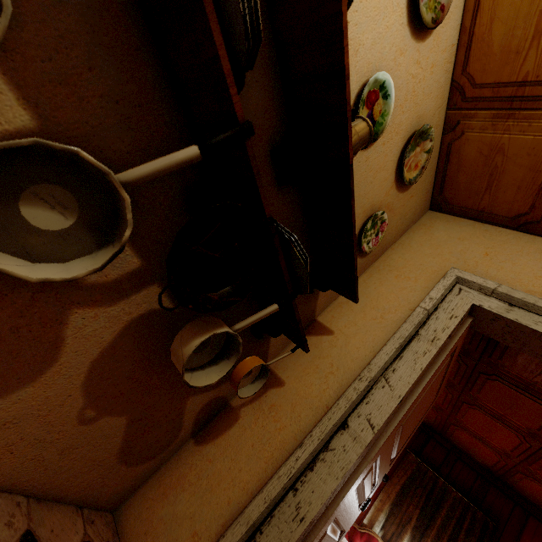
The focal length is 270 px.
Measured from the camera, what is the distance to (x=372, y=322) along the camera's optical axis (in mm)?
1704

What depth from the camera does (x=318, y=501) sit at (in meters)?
1.15

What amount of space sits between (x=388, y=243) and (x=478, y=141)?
86cm

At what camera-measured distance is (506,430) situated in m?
3.30

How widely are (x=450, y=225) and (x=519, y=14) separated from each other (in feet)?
4.04

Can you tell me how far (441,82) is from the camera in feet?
5.46

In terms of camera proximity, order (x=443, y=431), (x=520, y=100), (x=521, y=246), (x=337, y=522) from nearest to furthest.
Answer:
(x=337, y=522) → (x=520, y=100) → (x=521, y=246) → (x=443, y=431)

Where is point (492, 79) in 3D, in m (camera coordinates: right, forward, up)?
(1.30, 1.58, 1.12)

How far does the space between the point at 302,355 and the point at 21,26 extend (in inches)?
65.1

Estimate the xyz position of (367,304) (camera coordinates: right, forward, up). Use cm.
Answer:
(64, 181, -22)

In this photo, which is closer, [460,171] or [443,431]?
[460,171]

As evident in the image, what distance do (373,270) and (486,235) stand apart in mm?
870

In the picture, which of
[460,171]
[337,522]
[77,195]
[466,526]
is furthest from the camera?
[466,526]

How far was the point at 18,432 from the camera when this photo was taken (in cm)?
87

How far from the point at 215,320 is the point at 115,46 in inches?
31.5

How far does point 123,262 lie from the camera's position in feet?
2.85

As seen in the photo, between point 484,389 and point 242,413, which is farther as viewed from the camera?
point 484,389

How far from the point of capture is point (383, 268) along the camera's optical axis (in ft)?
6.56

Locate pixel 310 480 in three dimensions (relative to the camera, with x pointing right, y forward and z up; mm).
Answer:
(175, 1206, -933)

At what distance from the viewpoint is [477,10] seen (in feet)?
4.83

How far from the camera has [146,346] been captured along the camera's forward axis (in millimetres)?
1049

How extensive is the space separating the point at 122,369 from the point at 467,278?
196 centimetres
